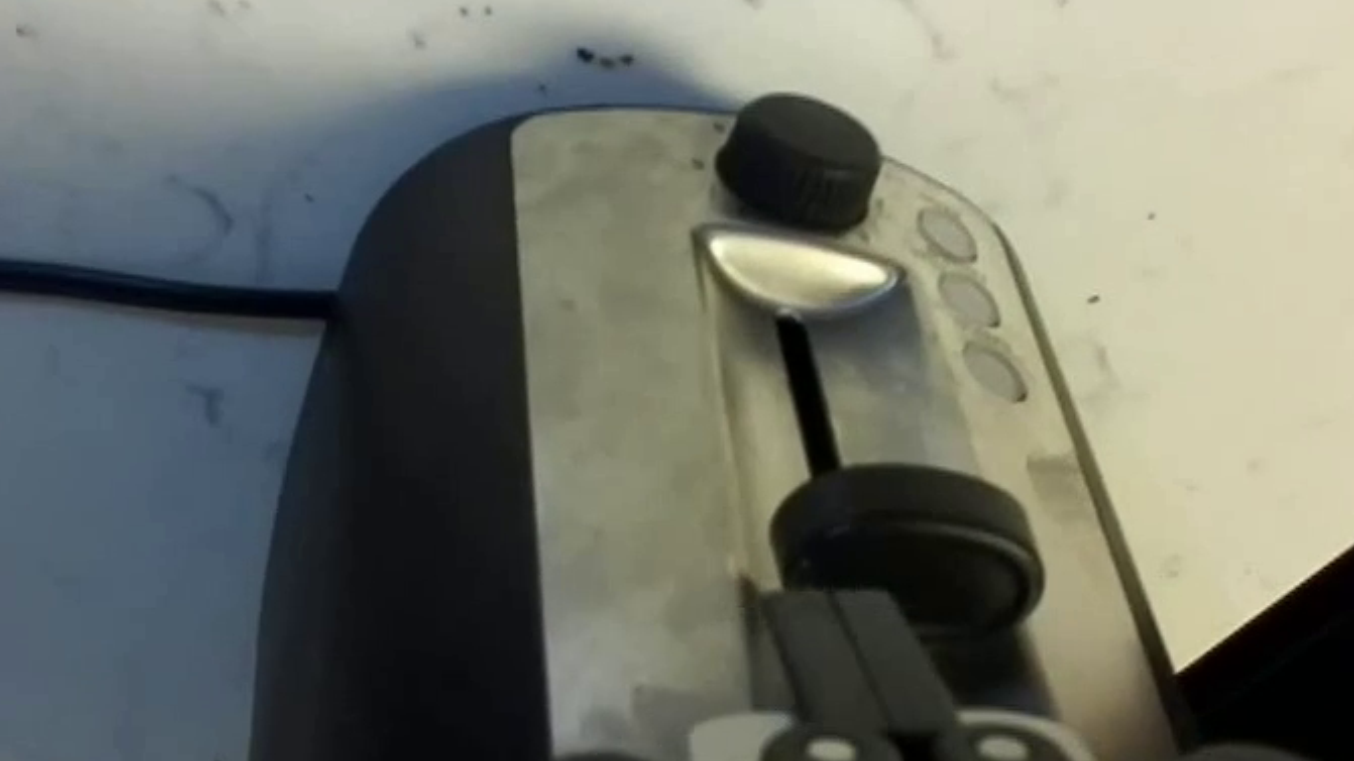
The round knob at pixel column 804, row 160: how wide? Just about 2.7 cm.
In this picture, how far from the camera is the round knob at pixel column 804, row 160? Somewhere near 25.2 cm.
